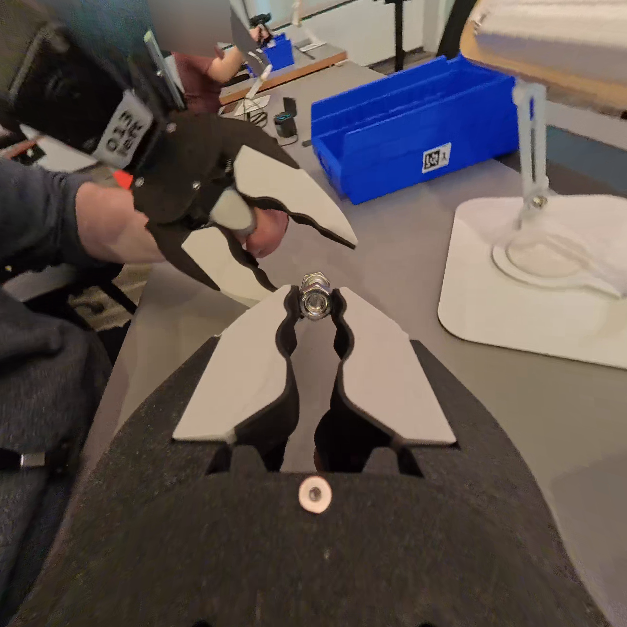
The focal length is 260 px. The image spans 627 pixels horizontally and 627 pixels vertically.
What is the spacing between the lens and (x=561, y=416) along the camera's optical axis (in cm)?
17.9

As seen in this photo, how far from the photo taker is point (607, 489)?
153 mm

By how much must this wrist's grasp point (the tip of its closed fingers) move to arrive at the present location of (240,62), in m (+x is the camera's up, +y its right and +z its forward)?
(1.576, -0.463, 1.521)

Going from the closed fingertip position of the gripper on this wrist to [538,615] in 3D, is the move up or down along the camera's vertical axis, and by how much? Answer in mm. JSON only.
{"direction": "down", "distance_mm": 54}

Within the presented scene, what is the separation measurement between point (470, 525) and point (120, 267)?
0.485 m

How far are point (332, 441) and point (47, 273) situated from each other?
0.498 m

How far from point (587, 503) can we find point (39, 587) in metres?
0.238

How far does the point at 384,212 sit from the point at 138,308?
15.07 inches

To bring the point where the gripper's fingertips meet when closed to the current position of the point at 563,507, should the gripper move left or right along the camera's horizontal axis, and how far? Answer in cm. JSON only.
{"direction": "right", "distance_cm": 14.4}

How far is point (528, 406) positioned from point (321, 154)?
450 millimetres

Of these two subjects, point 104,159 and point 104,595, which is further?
point 104,159

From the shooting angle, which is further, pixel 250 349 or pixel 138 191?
pixel 138 191

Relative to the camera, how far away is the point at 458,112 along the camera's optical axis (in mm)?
339

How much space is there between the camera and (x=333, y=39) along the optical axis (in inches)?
148.30

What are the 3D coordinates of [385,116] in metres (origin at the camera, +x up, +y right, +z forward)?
(0.372, 0.135, 0.496)

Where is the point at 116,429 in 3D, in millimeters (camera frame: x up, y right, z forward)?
(-114, -194, 259)

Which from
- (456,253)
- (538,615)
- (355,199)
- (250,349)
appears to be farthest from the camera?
(355,199)

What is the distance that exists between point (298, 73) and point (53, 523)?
1.960m

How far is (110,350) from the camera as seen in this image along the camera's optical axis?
0.389 m

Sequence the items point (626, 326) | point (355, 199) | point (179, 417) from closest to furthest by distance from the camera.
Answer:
point (179, 417) → point (626, 326) → point (355, 199)

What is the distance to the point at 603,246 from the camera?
0.825ft

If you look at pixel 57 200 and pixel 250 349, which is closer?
pixel 250 349

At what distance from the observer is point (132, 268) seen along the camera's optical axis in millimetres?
1990

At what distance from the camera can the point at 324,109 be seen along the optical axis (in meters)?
0.475

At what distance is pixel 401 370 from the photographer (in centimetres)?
8.0

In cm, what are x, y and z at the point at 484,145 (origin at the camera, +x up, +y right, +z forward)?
(24.4, 24.8, 38.3)

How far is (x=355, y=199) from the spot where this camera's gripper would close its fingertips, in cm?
31.7
